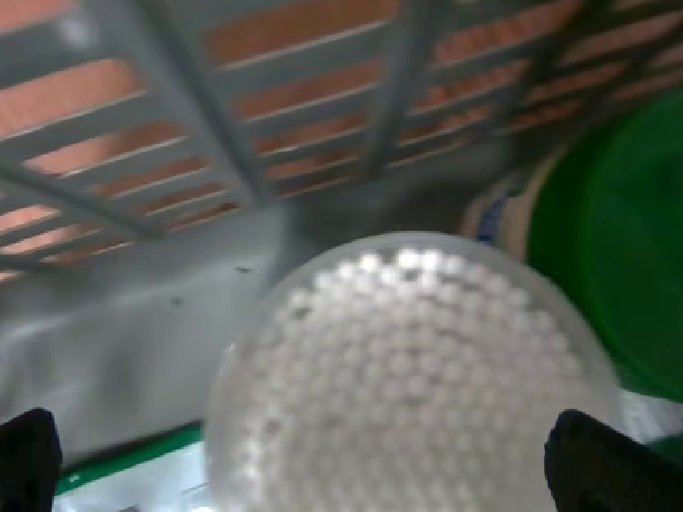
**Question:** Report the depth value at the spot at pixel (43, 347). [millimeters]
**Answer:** around 175 mm

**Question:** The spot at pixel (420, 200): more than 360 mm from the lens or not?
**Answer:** nope

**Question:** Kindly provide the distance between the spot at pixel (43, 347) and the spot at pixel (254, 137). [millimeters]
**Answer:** around 127 mm

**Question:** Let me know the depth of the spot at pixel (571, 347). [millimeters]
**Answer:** around 107 mm

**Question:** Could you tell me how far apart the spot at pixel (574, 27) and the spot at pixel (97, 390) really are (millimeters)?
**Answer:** around 176 mm

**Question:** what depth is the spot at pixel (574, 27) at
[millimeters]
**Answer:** around 100 mm

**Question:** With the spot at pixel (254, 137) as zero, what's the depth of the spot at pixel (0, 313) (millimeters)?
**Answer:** around 66 mm

